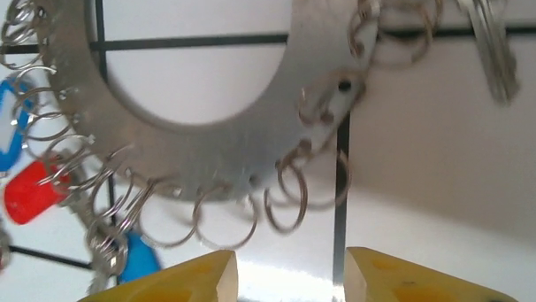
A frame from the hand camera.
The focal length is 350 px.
Operator check: the red tag at x=28, y=199 left or right of TCP? -> left
How far is the blue tag at x=14, y=138 from where the fingertips are? -> around 15.4 cm
How far away does the red tag at x=28, y=199 sit from the point where this was shot? -> around 16.8 cm
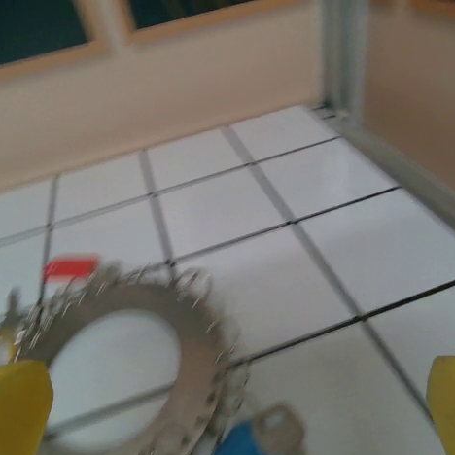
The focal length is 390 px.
Operator check: the red tag left or right of TCP? -> left
How far away does the red tag sit from the point where this was shot? -> around 30.7 cm
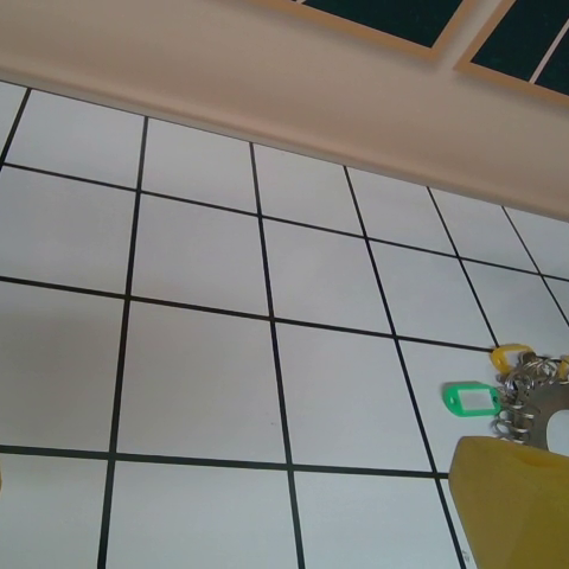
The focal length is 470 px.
Operator check: the green tag left or right of TCP? -> right
How far away does the green tag sit from the point where this was shot? -> around 33.4 cm
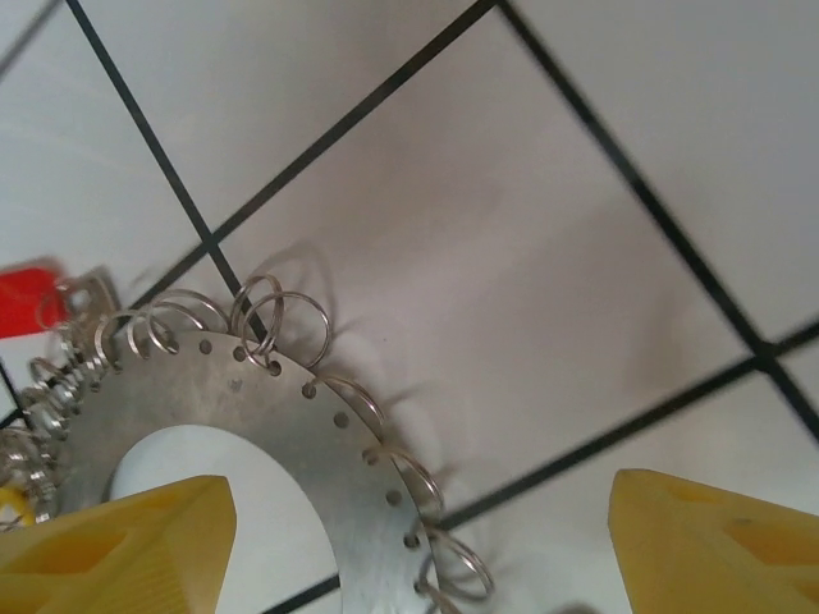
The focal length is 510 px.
Operator check: the red tag left or right of TCP? -> left
How far away does the red tag sit from the point where this was shot? -> around 16.9 cm
